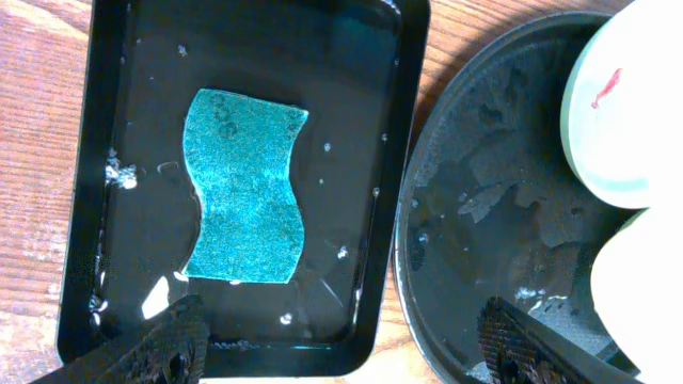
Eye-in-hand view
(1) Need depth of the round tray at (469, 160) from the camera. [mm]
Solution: 280
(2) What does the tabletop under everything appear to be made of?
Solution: Wood, or something wood-look
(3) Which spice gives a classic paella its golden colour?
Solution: Saffron
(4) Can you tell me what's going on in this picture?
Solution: Two dark gripper fingers reach in over a wet black rectangular tray holding a teal sponge-like piece, next to a round dark container with white items at its right side.
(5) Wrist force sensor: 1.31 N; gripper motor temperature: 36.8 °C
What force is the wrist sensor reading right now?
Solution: The wrist force sensor reads 1.31 N.
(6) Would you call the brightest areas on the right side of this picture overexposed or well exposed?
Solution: Overexposed
